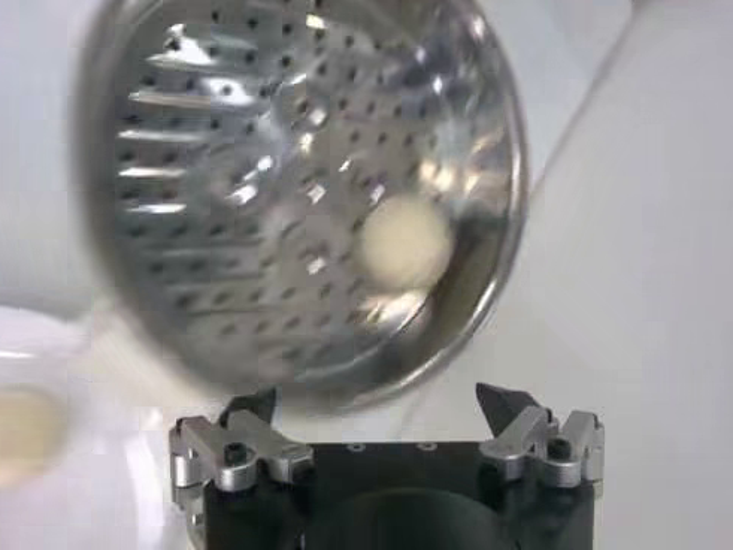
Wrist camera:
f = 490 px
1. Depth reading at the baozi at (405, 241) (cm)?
36 cm or so.
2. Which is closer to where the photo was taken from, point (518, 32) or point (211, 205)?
The closer one is point (211, 205).
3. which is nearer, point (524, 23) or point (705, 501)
I'd say point (705, 501).
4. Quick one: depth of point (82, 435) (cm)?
It's about 42 cm away.
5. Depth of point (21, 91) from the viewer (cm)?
Approximately 39 cm.
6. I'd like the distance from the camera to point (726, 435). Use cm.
36 cm or so.
